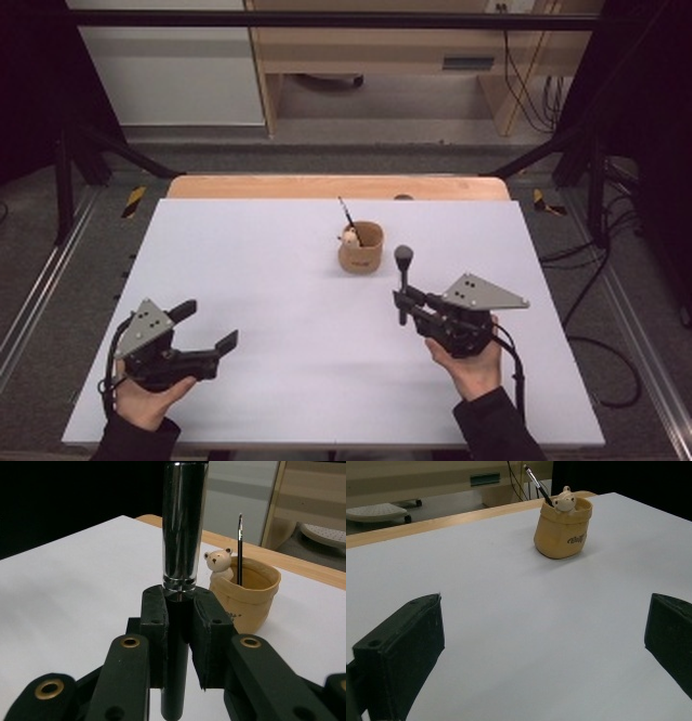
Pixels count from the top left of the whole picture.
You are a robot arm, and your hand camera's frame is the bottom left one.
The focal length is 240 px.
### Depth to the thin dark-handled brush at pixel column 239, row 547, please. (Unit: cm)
30.6

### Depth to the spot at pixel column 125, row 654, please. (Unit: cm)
6.3

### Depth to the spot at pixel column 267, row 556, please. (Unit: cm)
50.7

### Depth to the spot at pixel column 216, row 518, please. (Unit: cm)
163.3

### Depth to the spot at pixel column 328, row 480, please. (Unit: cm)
121.0

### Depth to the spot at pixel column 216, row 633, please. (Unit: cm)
7.4

